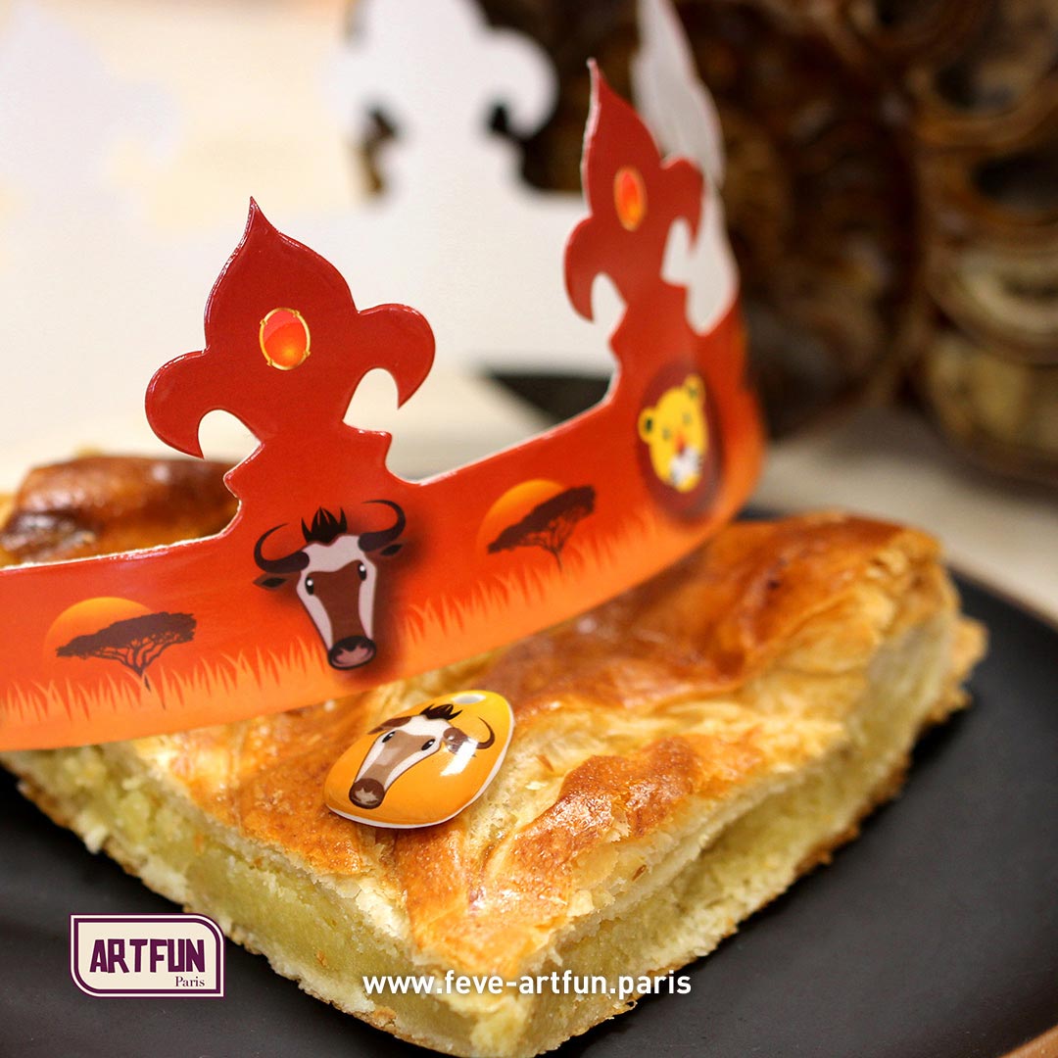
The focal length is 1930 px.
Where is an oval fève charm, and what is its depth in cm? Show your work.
Location: (423, 762)
Edges: (330, 808), (512, 715)
Size in pixels = √((512 − 330)² + (808 − 715)²) = 204 px
Actual size ≈ 2.7 cm
Distance from the camera = focal length × actual size ÷ size in pixels = 1930 × 2.7 ÷ 204 = 25.5 cm
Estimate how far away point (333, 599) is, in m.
0.266
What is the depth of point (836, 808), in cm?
29.0
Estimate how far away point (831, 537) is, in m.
0.308
